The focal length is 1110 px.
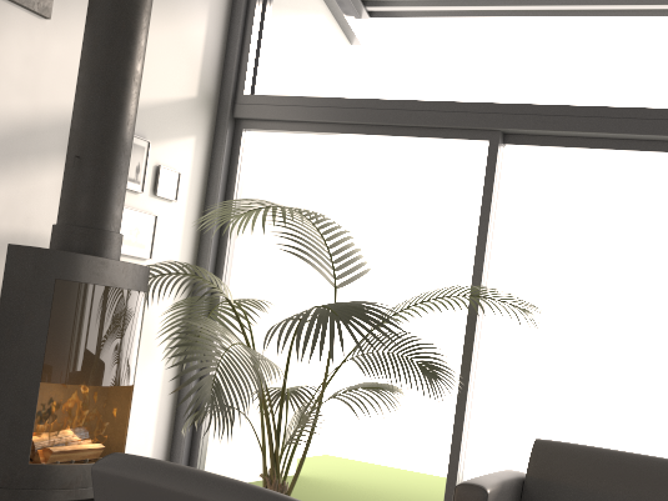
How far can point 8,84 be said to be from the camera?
472 cm

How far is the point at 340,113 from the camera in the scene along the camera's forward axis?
20.2 feet

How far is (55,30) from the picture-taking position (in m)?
4.99

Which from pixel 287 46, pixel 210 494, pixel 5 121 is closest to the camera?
pixel 210 494

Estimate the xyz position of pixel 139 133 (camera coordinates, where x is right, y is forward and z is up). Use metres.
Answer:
(-1.01, 5.71, 0.61)

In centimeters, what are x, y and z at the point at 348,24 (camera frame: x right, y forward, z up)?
(10, 790, 160)

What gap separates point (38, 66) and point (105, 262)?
3.80 feet

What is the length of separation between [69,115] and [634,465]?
3.02 metres

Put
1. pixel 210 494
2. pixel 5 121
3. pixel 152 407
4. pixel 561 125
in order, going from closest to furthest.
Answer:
pixel 210 494 → pixel 5 121 → pixel 561 125 → pixel 152 407

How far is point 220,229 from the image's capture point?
6.41 metres

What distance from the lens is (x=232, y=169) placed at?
643 centimetres

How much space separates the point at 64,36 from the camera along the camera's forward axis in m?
5.06

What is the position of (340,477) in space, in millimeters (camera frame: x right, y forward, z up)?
(43, 8166, -1676)

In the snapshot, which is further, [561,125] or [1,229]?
[561,125]

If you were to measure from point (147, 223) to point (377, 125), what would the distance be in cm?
137

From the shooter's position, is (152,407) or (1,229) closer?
(1,229)

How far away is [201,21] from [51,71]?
139cm

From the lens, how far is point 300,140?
24.7 ft

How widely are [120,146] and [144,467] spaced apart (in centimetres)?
211

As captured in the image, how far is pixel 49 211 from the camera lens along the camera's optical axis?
507cm

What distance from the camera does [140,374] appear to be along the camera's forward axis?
5.93 metres

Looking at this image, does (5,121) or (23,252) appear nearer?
(23,252)

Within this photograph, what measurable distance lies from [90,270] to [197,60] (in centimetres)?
228
